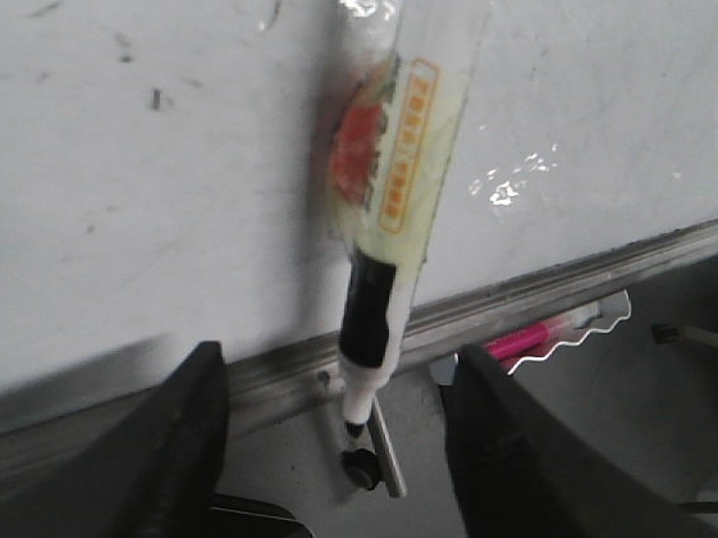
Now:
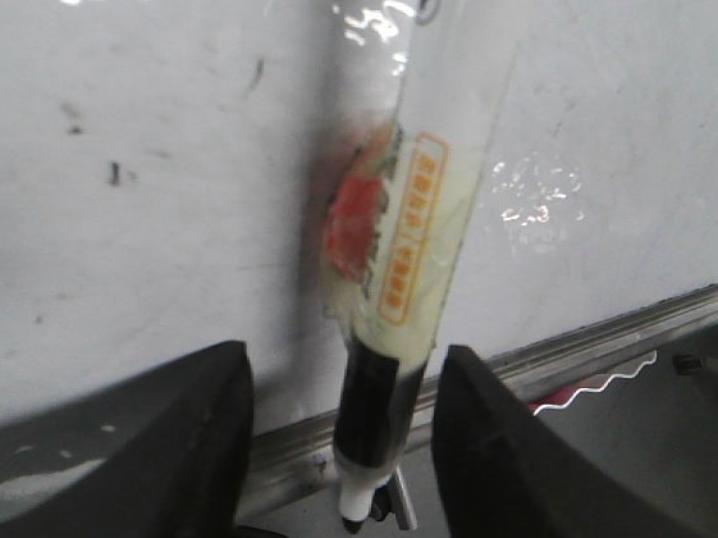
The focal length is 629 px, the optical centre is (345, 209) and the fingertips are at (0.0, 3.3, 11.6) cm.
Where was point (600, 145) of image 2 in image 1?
[570, 89]
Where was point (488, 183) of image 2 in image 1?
[471, 121]
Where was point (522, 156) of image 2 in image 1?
[501, 97]
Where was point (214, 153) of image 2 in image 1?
[237, 84]
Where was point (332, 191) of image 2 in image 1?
[336, 121]
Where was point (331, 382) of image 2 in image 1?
[335, 303]
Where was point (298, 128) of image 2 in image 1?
[308, 64]
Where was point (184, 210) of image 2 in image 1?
[212, 136]
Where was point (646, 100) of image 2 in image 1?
[613, 49]
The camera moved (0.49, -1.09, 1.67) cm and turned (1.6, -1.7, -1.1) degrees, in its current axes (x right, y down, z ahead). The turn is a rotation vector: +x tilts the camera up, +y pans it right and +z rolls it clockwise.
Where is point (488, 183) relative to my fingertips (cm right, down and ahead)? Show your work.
In image 1: (471, 121)
Lens distortion: small
Corrected for the turn = (471, 121) rotated by (-1.6, 1.7, 1.1) degrees = (492, 141)
Shift in y = 141 − 183 = -42 px
Pixels from centre = 141 − 209 = -68 px
Depth = (focal length × move down − pixels from centre × move ahead) ÷ shift = (629 × (-1.09) − (-68) × 1.67) ÷ (-42) = (-685.61 − (-113.56)) ÷ (-42) = -572.05 ÷ (-42) = 13.6 cm
Right of the camera = (x − centre x) × depth ÷ focal length = (488 − 345) × 13.6 ÷ 629 = 3.1 cm
Down from the camera = (y − centre y) × depth ÷ focal length = (183 − 209) × 13.6 ÷ 629 = -0.6 cm
From the fingertips = (right, down, depth) − fingertips = (3.1, -0.6, 13.6) − (0.0, 3.3, 11.6) = (3.1, -3.9, 2.0) cm
Would the fingertips close on that exact spot? no
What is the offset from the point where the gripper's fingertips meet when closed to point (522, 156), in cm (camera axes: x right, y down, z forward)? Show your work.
In image 1: (501, 97)
Lens distortion: small
Corrected for the turn = (501, 97) rotated by (-1.6, 1.7, 1.1) degrees = (522, 117)
Shift in y = 117 − 156 = -39 px
Pixels from centre = 117 − 209 = -92 px
Depth = (focal length × move down − pixels from centre × move ahead) ÷ shift = (629 × (-1.09) − (-92) × 1.67) ÷ (-39) = (-685.61 − (-153.64)) ÷ (-39) = -531.97 ÷ (-39) = 13.6 cm
Right of the camera = (x − centre x) × depth ÷ focal length = (522 − 345) × 13.6 ÷ 629 = 3.8 cm
Down from the camera = (y − centre y) × depth ÷ focal length = (156 − 209) × 13.6 ÷ 629 = -1.1 cm
From the fingertips = (right, down, depth) − fingertips = (3.8, -1.1, 13.6) − (0.0, 3.3, 11.6) = (3.8, -4.4, 2.0) cm
Would the fingertips close on that exact spot? no
